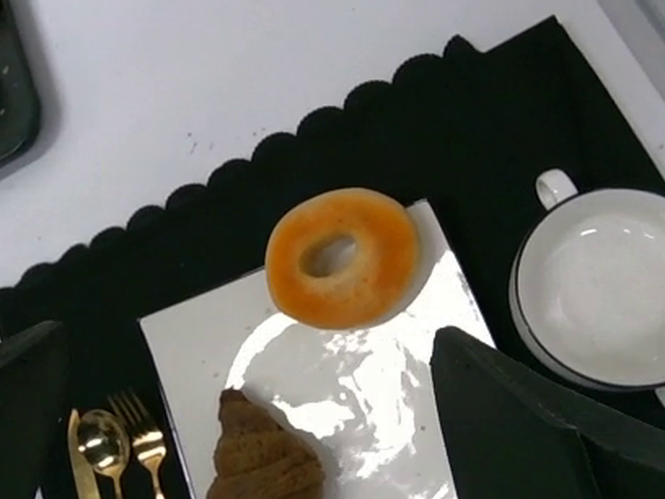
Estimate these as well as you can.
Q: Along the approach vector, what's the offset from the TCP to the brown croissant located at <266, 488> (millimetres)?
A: The brown croissant located at <266, 488> lies ahead of the gripper tips, along the gripper axis, by 55 mm.
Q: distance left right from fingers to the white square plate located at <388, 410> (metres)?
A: For the fingers to line up with the white square plate located at <388, 410>, the hand should shift 0.077 m right.
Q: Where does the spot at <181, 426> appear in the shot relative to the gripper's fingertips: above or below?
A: In the shot, the spot at <181, 426> is below the gripper's fingertips.
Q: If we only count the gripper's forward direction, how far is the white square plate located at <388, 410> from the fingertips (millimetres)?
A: Along the gripper's pointing direction, the white square plate located at <388, 410> lies ahead of the fingertips by 101 mm.
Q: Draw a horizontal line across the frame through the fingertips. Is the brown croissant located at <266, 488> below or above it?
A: In the frame, the brown croissant located at <266, 488> is below the fingertips.
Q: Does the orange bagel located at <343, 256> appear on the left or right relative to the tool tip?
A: Compared with the jaws, the orange bagel located at <343, 256> is off to the right.
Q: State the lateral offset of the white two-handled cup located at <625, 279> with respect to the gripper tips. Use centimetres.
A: Taken left-right from the claw, the white two-handled cup located at <625, 279> is located 20.2 cm right.
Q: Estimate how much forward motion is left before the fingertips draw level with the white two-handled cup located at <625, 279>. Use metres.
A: The approach depth from the fingertips to the white two-handled cup located at <625, 279> is about 0.140 m.
